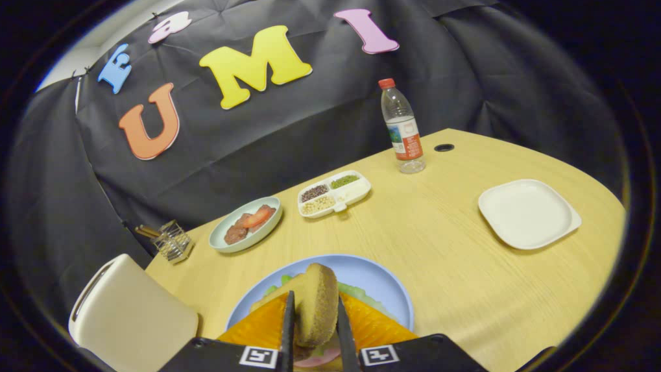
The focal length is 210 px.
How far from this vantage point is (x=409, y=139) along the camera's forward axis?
0.40 m

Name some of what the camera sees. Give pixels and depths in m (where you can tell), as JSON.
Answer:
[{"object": "divided tray", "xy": [334, 194], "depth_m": 0.452}, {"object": "white tray", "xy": [528, 213]}, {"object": "bowl", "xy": [244, 225], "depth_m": 0.455}, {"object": "blue plate", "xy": [381, 282], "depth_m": 0.191}, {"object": "toaster", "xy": [129, 317]}]

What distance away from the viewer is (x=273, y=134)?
2.284ft

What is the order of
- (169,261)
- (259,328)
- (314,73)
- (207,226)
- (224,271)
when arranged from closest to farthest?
1. (259,328)
2. (224,271)
3. (169,261)
4. (207,226)
5. (314,73)

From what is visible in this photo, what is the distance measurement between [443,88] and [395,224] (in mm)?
795

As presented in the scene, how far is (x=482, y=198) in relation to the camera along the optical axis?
26.1 cm

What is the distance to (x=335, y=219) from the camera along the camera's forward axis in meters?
0.38

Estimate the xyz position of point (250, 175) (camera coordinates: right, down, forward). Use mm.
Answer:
(-293, -47, 727)

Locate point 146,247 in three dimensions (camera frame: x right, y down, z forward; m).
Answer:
(-0.902, 0.322, 0.670)

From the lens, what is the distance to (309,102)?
0.68m

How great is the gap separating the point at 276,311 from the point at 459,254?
0.21 meters

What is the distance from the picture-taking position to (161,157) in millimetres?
621

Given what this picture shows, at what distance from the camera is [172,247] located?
40.4 centimetres

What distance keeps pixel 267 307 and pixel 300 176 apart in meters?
0.67

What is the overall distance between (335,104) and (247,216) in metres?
0.52

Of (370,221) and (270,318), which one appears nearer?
(270,318)

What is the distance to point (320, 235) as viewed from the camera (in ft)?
1.15
